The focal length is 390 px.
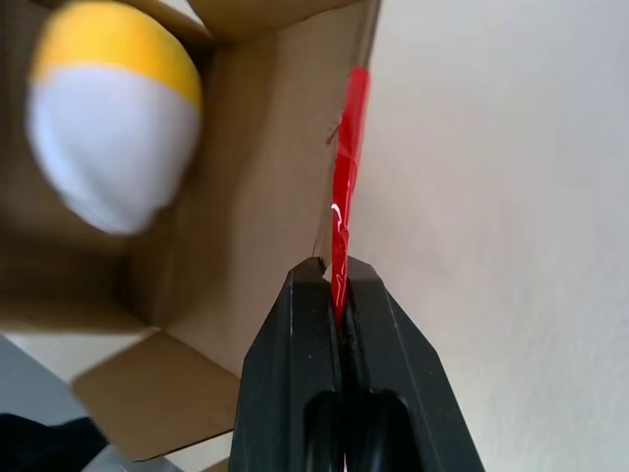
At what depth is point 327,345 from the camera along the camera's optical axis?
0.203 ft

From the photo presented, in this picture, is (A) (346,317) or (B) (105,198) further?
(B) (105,198)

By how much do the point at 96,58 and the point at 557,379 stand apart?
0.635 ft

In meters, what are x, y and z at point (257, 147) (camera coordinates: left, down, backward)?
(0.021, -0.035, -0.162)

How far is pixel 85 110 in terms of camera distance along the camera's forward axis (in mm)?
139

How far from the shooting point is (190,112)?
0.518ft

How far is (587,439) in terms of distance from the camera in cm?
12.7

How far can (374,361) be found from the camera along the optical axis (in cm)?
6.1

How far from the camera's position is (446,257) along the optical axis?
150mm

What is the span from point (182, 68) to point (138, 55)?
0.058ft

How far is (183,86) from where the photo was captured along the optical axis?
154 millimetres

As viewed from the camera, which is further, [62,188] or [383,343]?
[62,188]

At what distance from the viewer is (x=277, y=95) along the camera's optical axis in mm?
158

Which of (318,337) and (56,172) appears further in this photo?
(56,172)

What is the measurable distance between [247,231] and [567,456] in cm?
13.8

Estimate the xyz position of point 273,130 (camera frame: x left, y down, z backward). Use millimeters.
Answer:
(14, -42, -159)

